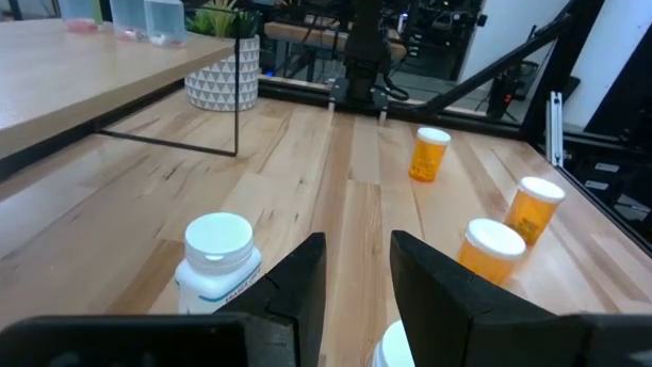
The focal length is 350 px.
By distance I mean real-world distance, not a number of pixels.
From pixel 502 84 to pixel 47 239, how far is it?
868 mm

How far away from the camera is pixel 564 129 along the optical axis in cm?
74.7

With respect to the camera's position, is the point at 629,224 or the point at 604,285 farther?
the point at 629,224

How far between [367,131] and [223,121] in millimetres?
252

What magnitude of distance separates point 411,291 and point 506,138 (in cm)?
74.2

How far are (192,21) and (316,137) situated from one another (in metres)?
0.279

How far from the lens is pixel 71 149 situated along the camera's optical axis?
0.432 metres

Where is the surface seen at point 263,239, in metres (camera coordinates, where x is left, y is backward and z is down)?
(0.061, -0.338, 0.055)

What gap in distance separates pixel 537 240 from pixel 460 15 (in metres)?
1.892

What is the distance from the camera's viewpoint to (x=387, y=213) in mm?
406

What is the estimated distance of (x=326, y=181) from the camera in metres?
0.452

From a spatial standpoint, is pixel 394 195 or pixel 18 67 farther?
pixel 394 195

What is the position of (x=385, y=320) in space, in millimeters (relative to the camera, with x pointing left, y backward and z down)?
(-47, -274, 110)

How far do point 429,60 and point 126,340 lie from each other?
12.204 ft

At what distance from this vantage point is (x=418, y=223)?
400 millimetres

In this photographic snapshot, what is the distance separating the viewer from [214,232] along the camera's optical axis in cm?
20.4

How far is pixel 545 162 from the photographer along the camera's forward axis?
634 millimetres

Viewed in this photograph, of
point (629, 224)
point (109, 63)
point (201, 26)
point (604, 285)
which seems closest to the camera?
point (109, 63)

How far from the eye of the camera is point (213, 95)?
599 millimetres

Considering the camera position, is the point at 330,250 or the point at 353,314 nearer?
the point at 353,314

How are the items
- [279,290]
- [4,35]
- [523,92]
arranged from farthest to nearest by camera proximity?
[523,92] → [4,35] → [279,290]

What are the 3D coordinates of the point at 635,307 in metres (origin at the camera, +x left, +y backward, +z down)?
(-0.298, -0.327, 0.120)

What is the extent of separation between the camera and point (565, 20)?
62.3 centimetres
